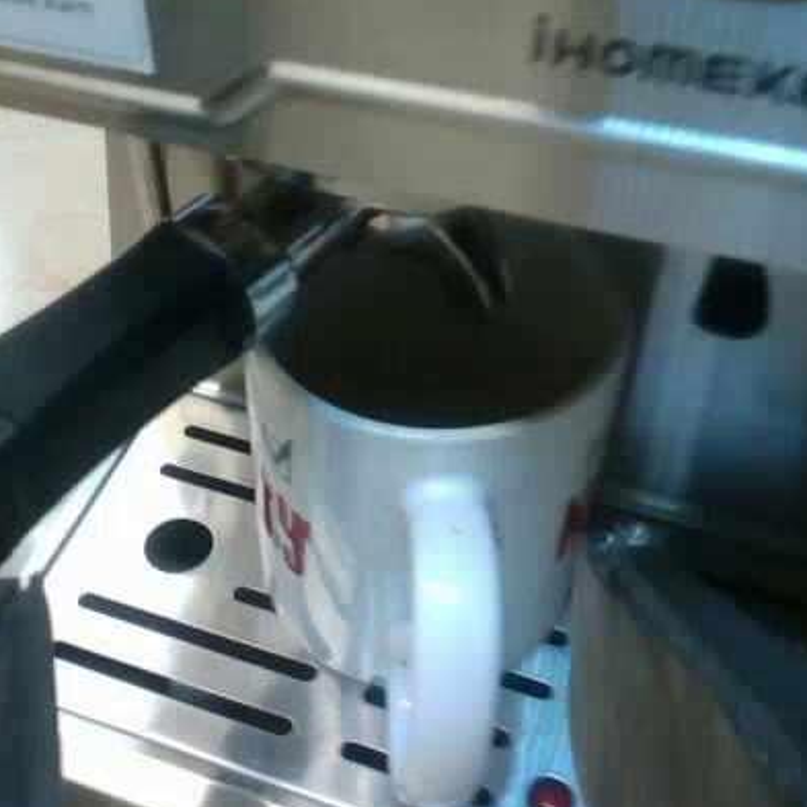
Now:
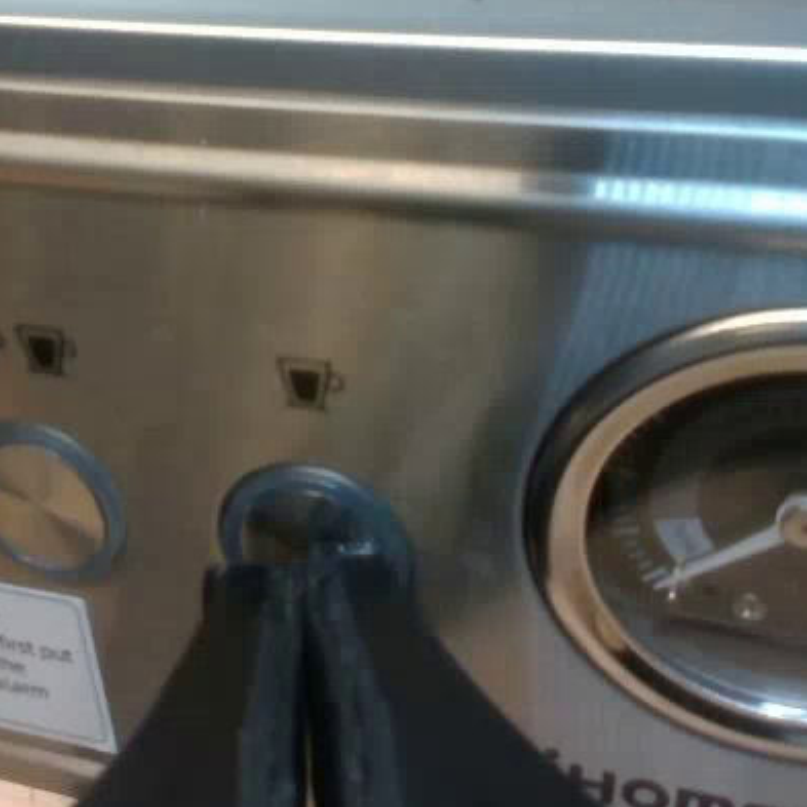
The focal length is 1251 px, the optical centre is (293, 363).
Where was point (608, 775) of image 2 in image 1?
[590, 38]
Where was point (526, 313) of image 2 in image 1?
out of view
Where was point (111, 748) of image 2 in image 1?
[148, 68]
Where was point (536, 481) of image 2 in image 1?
out of view
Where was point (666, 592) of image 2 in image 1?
out of view
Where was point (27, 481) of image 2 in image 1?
out of view
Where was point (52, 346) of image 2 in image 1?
out of view
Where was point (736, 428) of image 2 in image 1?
out of view
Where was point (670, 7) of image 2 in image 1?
out of view
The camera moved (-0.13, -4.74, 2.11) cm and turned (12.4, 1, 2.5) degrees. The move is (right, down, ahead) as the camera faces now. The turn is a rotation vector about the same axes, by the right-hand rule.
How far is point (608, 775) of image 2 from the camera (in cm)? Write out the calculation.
In image 1: (590, 38)
Lens distortion: small
Without the rotation = (590, 38) rotated by (-12.4, -1, -2.5) degrees = (550, 305)
Shift in y = 305 − 775 = -470 px
Pixels from centre = 305 − 363 = -58 px
Depth = (focal length × move down − pixels from centre × move ahead) ÷ shift = (1251 × (-4.74) − (-58) × 2.11) ÷ (-470) = (-5929.74 − (-122.38)) ÷ (-470) = -5807.36 ÷ (-470) = 12.4 cm
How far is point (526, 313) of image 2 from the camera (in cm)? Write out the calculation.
In image 1: out of view, so can't triangulate
Estimated depth ≈ 10.2 cm
